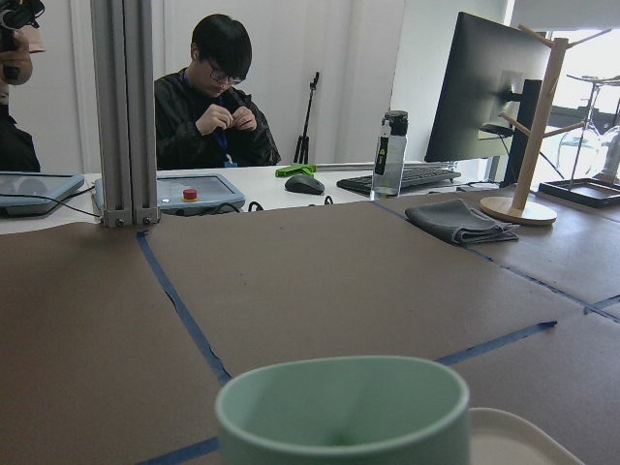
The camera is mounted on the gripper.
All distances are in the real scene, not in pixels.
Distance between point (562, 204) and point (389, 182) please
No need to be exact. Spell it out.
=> Fourteen inches.
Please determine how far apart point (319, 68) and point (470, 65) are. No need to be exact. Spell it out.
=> Sixty-nine inches.
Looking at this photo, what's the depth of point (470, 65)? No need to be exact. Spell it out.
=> Thirty-eight inches.
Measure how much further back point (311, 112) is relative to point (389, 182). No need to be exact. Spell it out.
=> Sixty-five inches.
